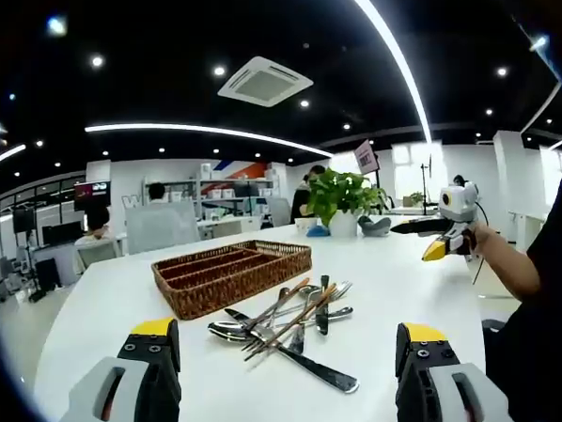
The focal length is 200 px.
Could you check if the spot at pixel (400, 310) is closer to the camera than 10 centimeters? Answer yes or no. No
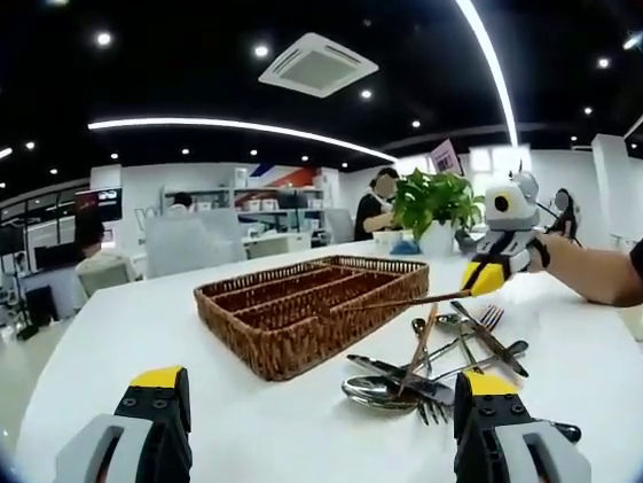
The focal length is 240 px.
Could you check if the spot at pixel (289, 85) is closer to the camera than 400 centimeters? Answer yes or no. Yes
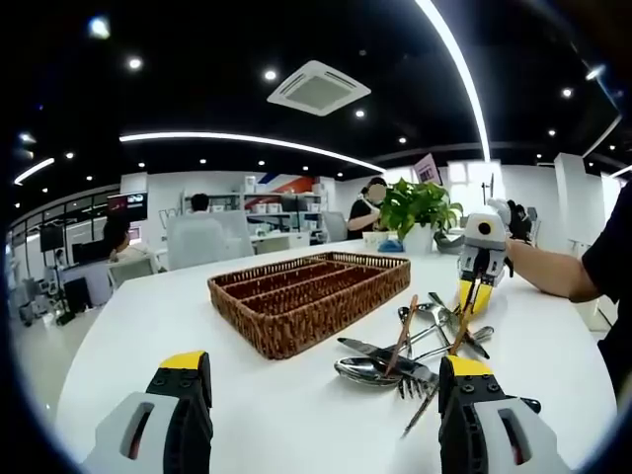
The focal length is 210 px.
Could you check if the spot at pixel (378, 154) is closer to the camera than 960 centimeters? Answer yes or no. Yes
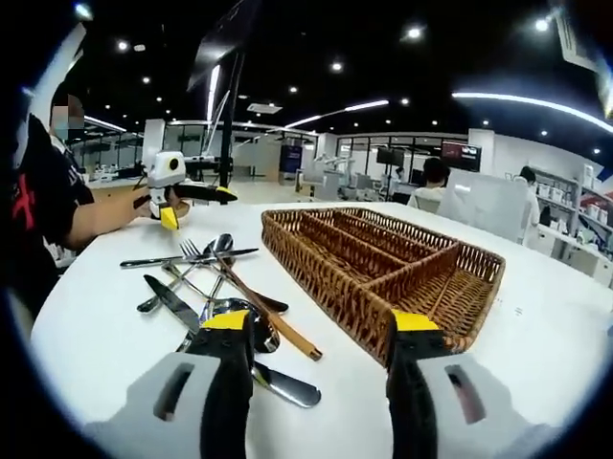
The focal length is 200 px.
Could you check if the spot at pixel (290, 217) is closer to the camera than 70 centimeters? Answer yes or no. Yes
